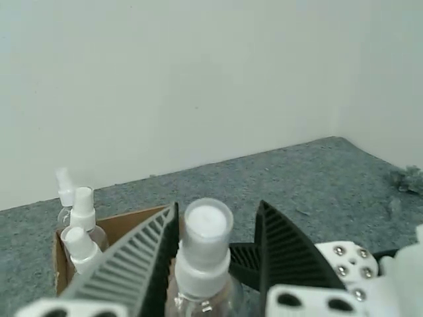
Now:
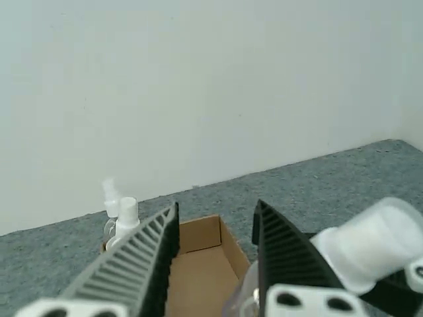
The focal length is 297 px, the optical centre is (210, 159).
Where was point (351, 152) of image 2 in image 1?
[299, 147]
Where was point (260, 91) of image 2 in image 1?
[218, 86]
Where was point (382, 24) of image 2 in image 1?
[332, 29]
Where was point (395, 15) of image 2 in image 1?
[344, 22]
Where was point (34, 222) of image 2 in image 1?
out of view
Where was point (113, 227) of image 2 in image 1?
[67, 216]
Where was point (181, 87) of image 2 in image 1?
[140, 77]
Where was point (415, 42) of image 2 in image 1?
[360, 48]
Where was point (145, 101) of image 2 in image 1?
[103, 89]
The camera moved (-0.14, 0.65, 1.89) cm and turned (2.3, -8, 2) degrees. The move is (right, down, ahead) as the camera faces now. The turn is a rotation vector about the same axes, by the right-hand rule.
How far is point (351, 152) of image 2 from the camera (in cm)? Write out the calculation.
In image 1: (299, 147)
Lens distortion: small
With the camera's turn undone = (299, 147) rotated by (-2.3, 8, -2) degrees = (346, 155)
Parallax in x = 346 − 351 = -5 px, too small to triangulate
Estimated depth ≈ 71.1 cm
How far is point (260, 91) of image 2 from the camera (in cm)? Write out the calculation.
In image 1: (218, 86)
Lens distortion: small
With the camera's turn undone = (218, 86) rotated by (-2.3, 8, -2) degrees = (257, 97)
Parallax in y = 97 − 91 = 6 px, too small to triangulate
Estimated depth ≈ 56.4 cm
